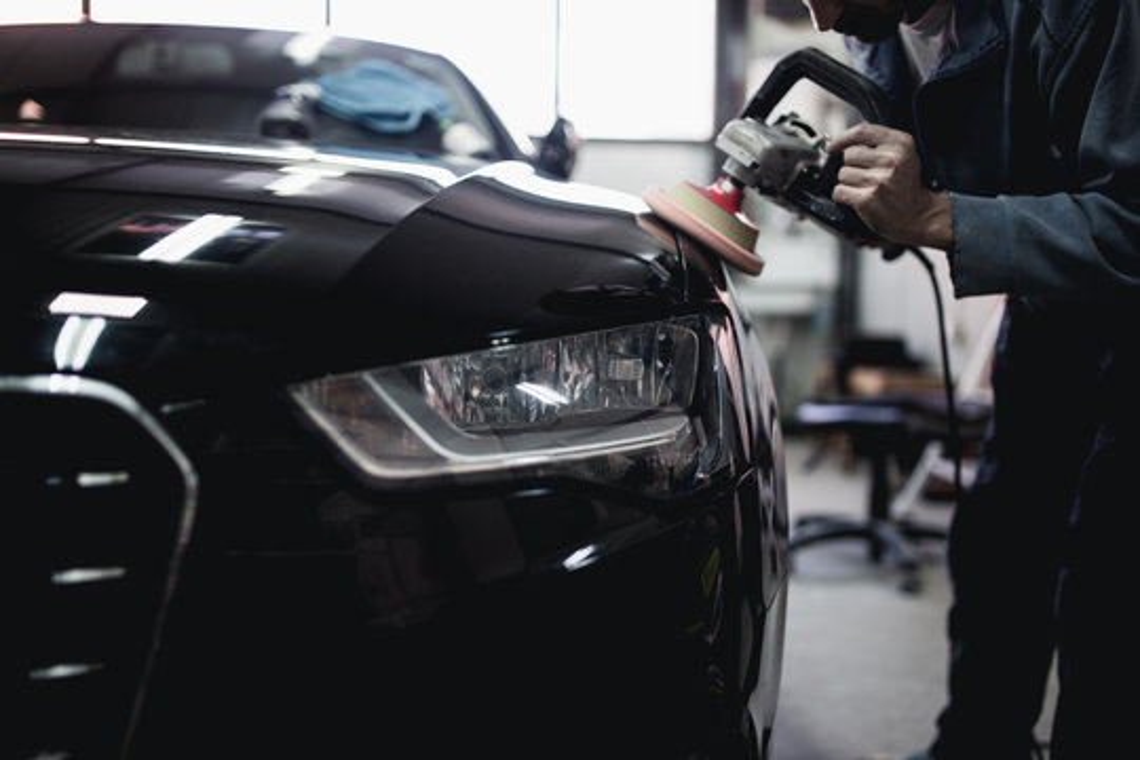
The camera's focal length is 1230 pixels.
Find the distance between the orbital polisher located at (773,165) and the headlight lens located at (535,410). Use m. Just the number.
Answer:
0.52
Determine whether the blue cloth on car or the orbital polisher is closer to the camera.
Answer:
orbital polisher
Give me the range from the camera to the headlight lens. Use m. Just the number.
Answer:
1.33
